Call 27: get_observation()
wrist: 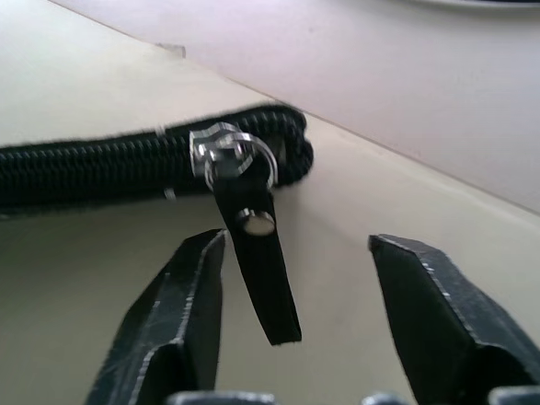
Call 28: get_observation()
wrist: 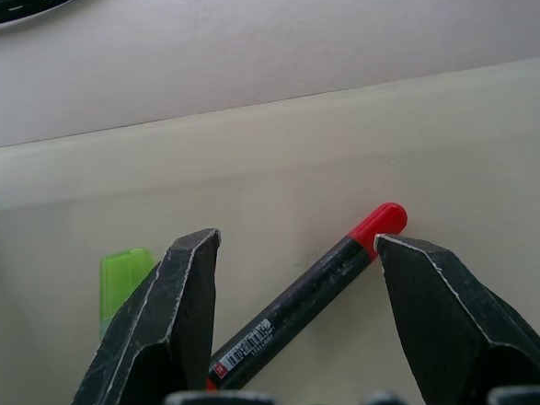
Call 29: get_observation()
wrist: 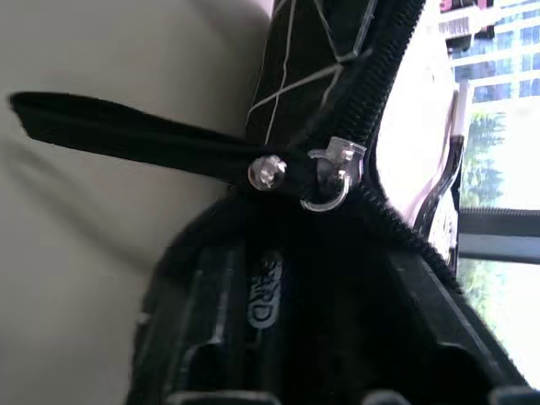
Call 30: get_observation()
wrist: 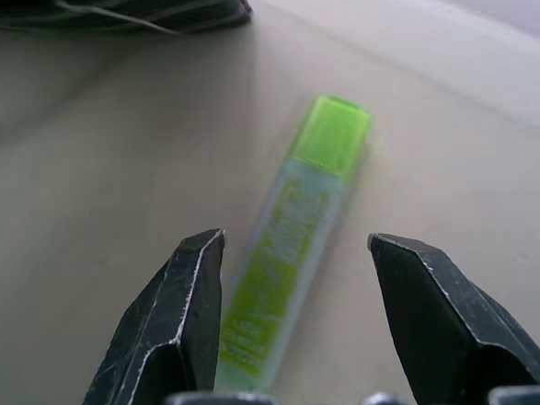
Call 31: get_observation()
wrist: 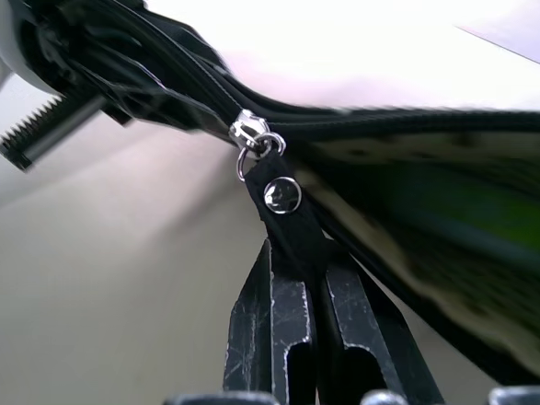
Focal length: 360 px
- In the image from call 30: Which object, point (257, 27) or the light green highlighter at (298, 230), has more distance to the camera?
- Measured from the camera, the farther of point (257, 27) and the light green highlighter at (298, 230) is point (257, 27).
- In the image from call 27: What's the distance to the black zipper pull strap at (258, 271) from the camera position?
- The camera sees the black zipper pull strap at (258, 271) at a depth of 9.5 cm.
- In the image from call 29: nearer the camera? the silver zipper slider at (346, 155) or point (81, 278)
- Of the silver zipper slider at (346, 155) and point (81, 278), the shallower in depth is the silver zipper slider at (346, 155).
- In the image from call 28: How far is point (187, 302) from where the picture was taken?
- The camera is separated from point (187, 302) by 6.7 cm.
